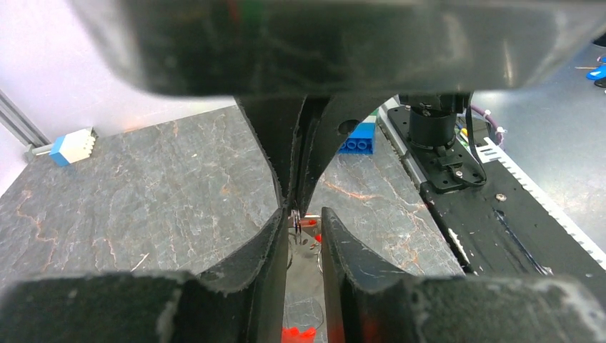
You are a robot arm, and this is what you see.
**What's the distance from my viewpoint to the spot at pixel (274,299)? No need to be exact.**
Approximately 9cm

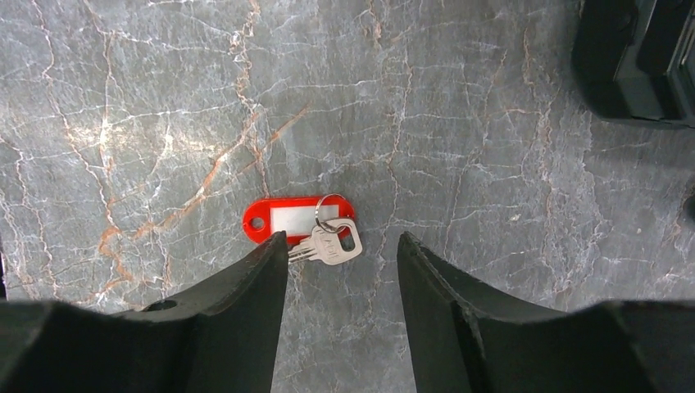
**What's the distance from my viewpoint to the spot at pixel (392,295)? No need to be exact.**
Approximately 18cm

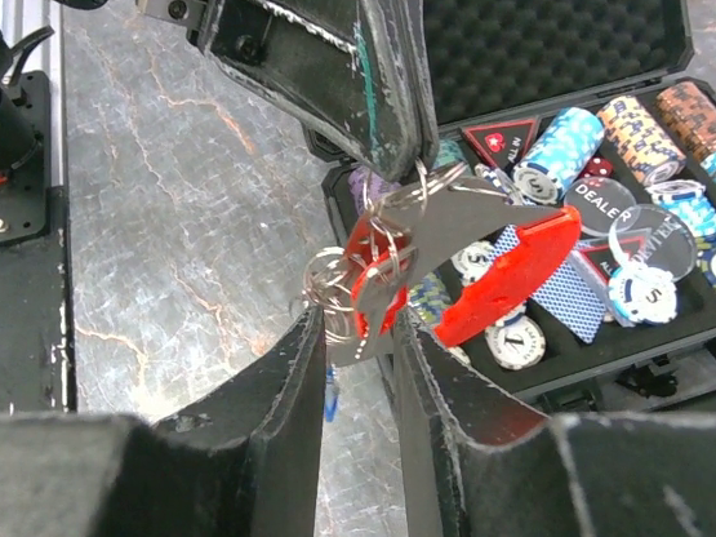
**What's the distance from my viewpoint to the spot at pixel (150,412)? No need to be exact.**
Approximately 40cm

